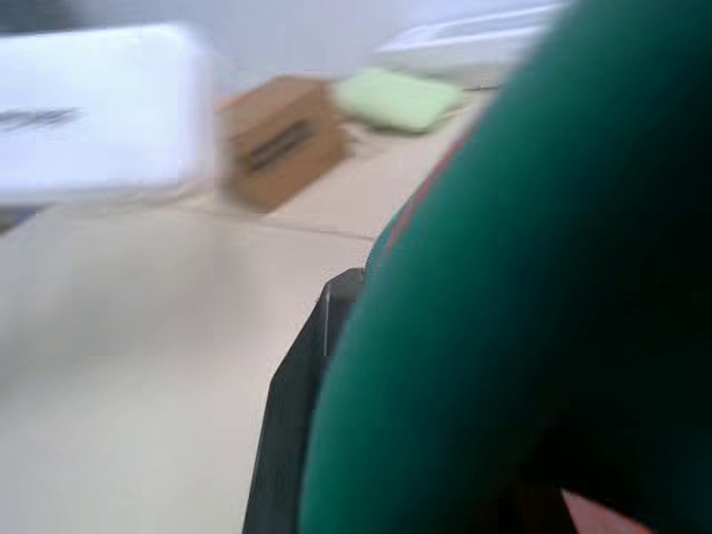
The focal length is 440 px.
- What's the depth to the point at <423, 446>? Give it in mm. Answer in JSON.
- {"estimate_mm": 56}
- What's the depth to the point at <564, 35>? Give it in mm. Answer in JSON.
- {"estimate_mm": 46}
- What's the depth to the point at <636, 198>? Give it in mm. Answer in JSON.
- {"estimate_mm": 47}
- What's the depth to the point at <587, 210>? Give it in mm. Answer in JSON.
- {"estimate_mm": 48}
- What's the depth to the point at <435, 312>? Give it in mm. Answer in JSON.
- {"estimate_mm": 56}
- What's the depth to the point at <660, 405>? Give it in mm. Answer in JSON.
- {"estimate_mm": 55}
